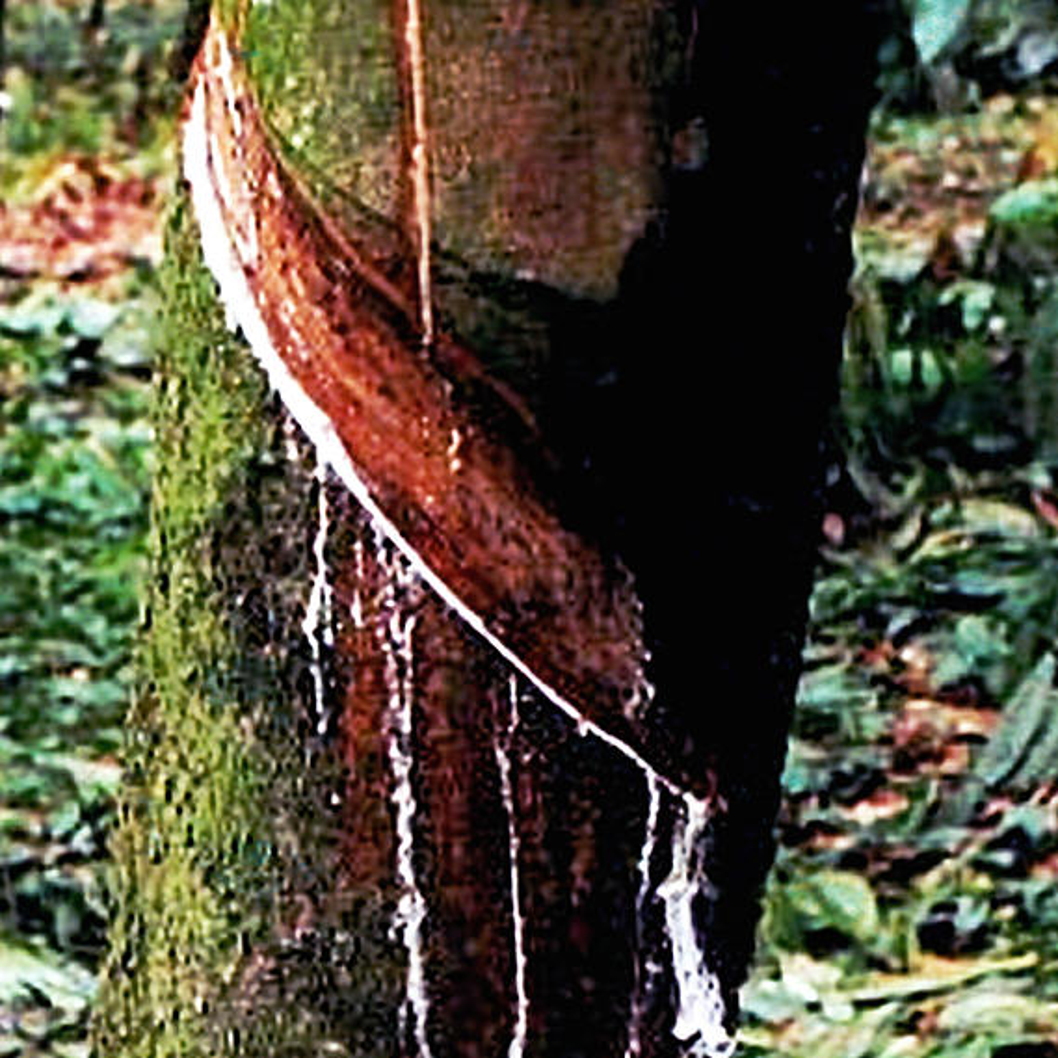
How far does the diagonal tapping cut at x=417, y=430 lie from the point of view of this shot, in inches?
65.1 in
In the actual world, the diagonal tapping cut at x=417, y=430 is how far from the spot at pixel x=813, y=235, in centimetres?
14.6 cm
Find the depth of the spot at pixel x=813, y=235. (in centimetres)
166.4 cm
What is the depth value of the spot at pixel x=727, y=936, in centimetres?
174.9 cm
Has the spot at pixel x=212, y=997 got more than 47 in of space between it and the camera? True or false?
True
